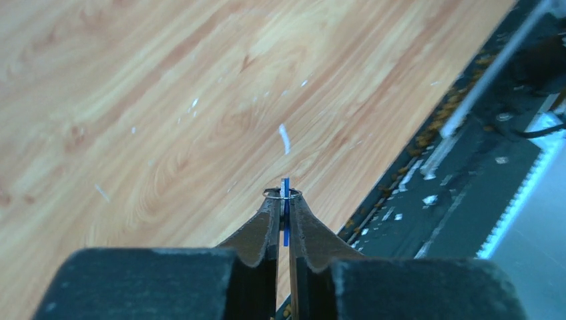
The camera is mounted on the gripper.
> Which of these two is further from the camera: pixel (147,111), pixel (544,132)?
pixel (544,132)
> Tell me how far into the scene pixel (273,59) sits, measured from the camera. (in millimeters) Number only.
338
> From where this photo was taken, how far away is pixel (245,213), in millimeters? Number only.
302
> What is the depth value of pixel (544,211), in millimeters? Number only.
342
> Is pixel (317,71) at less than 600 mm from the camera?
yes
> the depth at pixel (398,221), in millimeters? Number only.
321
